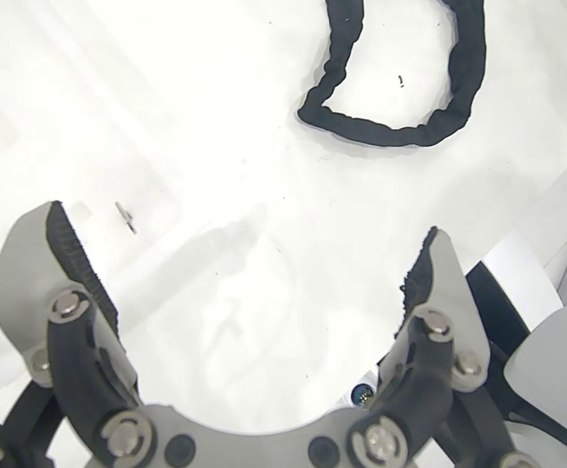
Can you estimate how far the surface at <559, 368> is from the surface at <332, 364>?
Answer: 27.2 cm
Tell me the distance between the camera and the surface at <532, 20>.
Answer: 37.8 cm
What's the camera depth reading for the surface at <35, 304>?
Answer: 8.4 cm
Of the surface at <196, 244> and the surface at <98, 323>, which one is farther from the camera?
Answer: the surface at <196, 244>
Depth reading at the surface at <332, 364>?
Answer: 34.1 cm
